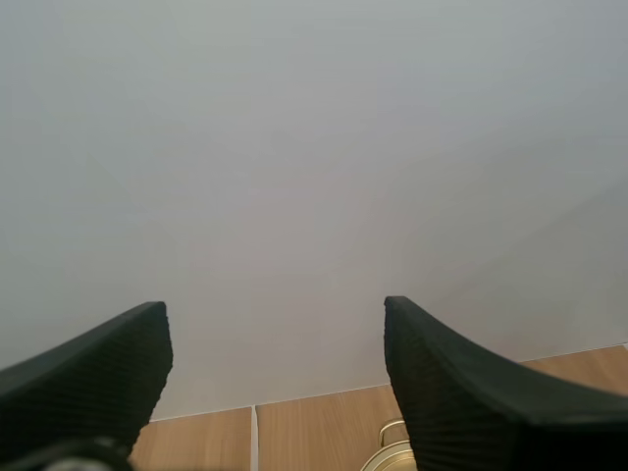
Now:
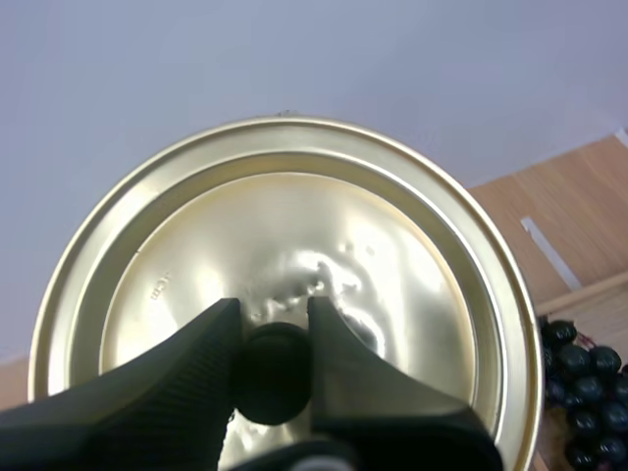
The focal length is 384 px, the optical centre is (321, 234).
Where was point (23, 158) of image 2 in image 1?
[277, 315]
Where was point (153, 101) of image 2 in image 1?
[341, 300]
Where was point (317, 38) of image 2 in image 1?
[421, 283]
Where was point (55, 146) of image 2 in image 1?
[292, 312]
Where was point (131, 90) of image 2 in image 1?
[334, 295]
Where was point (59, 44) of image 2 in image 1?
[317, 278]
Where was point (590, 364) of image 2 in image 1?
out of view
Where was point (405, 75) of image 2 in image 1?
[466, 300]
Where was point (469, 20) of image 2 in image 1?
[501, 281]
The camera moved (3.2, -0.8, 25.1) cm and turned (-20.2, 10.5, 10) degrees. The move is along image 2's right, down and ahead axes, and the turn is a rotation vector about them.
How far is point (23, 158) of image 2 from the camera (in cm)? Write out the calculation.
Same point in image 1: (277, 315)
Lens distortion: small
Corrected for the turn = (277, 315) rotated by (20.2, -10.5, -10) degrees = (208, 192)
Disparity in x = 208 − 23 = 185 px
Pixels from centre = 208 − 321 = -113 px
Depth = (focal length × move right − pixels from centre × move ahead) / disparity = (384 × 3.2 − (-113) × 25.1) / 185 = (1228.8 − (-2836.3)) / 185 = 4065.1 / 185 = 22.0 cm
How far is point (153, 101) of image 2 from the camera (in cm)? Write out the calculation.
Same point in image 1: (341, 300)
Lens distortion: small
Corrected for the turn = (341, 300) rotated by (20.2, -10.5, -10) degrees = (269, 165)
Disparity in x = 269 − 153 = 116 px
Pixels from centre = 269 − 321 = -52 px
Depth = (focal length × move right − pixels from centre × move ahead) / disparity = (384 × 3.2 − (-52) × 25.1) / 116 = (1228.8 − (-1305.2)) / 116 = 2534 / 116 = 21.8 cm
